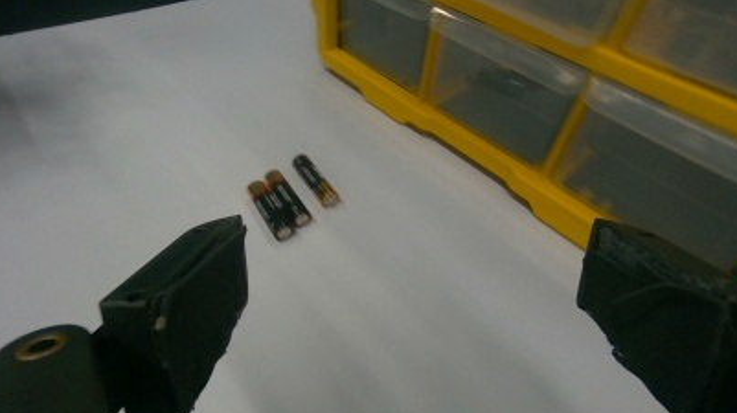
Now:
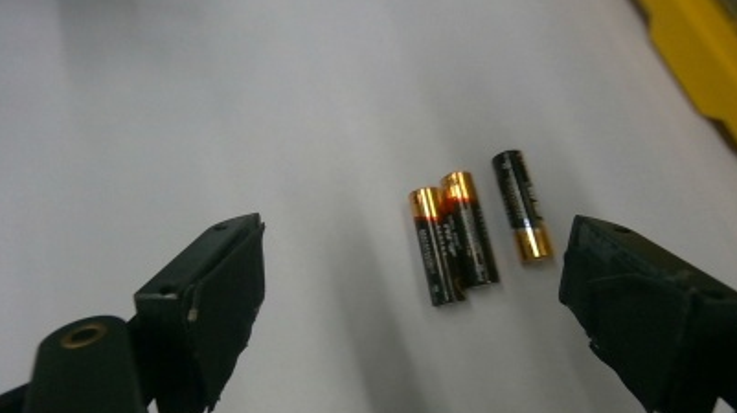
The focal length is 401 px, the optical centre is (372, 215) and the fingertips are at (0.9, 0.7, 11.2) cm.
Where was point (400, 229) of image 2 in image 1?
[245, 208]
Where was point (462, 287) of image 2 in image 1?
[289, 222]
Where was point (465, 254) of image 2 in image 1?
[286, 206]
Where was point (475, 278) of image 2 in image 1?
[294, 214]
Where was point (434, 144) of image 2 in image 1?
[254, 163]
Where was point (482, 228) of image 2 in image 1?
[291, 190]
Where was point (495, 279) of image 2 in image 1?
[309, 217]
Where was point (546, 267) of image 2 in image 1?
[339, 206]
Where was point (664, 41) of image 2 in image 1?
[371, 98]
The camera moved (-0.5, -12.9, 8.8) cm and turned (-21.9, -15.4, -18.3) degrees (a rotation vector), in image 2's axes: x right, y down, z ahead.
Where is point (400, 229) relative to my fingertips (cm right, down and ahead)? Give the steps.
Same point in image 1: (245, 208)
Lens distortion: small
Corrected for the turn = (245, 208) rotated by (21.9, 15.4, 18.3) degrees = (384, 26)
Shift in y = 26 − 229 = -203 px
Pixels from centre = 26 − 215 = -189 px
Depth = (focal length × move down − pixels from centre × move ahead) / shift = (401 × (-12.9) − (-189) × 8.8) / (-203) = (-5172.9 − (-1663.2)) / (-203) = -3509.7 / (-203) = 17.3 cm
Right of the camera = (x − centre x) × depth / focal length = (400 − 372) × 17.3 / 401 = 1.2 cm
Down from the camera = (y − centre y) × depth / focal length = (229 − 215) × 17.3 / 401 = 0.6 cm
From the fingertips = (right, down, depth) − fingertips = (1.2, 0.6, 17.3) − (0.9, 0.7, 11.2) = (0.3, -0.1, 6.1) cm
Between the fingers? no
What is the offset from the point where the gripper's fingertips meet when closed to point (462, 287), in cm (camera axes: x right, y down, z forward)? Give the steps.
Same point in image 1: (289, 222)
Lens distortion: small
Corrected for the turn = (289, 222) rotated by (21.9, 15.4, 18.3) degrees = (423, 54)
Shift in y = 54 − 287 = -233 px
Pixels from centre = 54 − 215 = -161 px
Depth = (focal length × move down − pixels from centre × move ahead) / shift = (401 × (-12.9) − (-161) × 8.8) / (-233) = (-5172.9 − (-1416.8)) / (-233) = -3756.1 / (-233) = 16.1 cm
Right of the camera = (x − centre x) × depth / focal length = (462 − 372) × 16.1 / 401 = 3.6 cm
Down from the camera = (y − centre y) × depth / focal length = (287 − 215) × 16.1 / 401 = 2.9 cm
From the fingertips = (right, down, depth) − fingertips = (3.6, 2.9, 16.1) − (0.9, 0.7, 11.2) = (2.7, 2.2, 4.9) cm
Between the fingers? no
